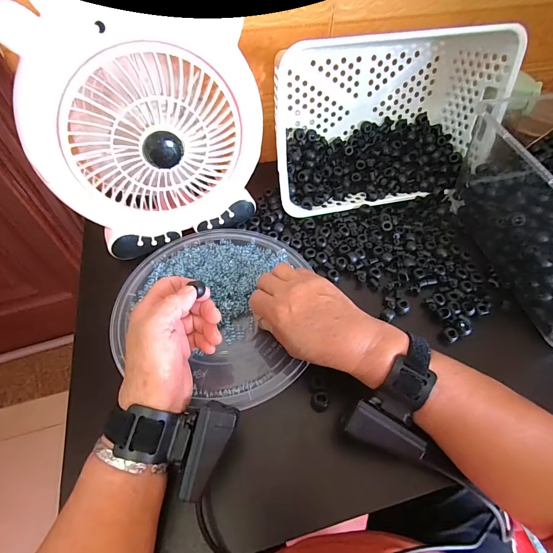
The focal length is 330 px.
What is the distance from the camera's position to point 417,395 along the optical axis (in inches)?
10.83

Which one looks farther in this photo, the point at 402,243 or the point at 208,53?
the point at 402,243

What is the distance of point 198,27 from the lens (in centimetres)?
31.2

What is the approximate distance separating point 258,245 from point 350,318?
18.1 cm

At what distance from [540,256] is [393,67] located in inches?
13.12

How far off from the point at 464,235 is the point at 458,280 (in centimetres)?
10.3

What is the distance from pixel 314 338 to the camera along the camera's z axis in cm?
30.0

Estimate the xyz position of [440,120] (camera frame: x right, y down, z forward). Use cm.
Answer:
(26.9, -25.7, 54.4)

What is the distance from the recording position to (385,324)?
0.31m

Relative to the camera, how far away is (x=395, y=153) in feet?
1.71

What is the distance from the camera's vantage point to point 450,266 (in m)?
0.43

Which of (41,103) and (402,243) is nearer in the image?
(41,103)

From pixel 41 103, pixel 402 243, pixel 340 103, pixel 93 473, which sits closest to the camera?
pixel 93 473

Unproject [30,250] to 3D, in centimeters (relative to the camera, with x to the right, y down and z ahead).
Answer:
(-65.4, -6.8, 87.8)

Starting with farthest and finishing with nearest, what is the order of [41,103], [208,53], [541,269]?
1. [541,269]
2. [208,53]
3. [41,103]

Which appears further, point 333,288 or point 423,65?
point 423,65

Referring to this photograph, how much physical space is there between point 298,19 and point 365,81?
0.422 feet

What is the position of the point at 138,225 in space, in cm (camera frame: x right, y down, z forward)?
(-17.3, -6.3, 41.4)

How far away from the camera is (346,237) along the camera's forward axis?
460 millimetres

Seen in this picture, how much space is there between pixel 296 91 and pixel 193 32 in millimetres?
200

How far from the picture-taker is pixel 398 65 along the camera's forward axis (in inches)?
19.24

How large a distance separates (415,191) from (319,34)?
255 mm

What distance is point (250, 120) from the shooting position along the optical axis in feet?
1.31
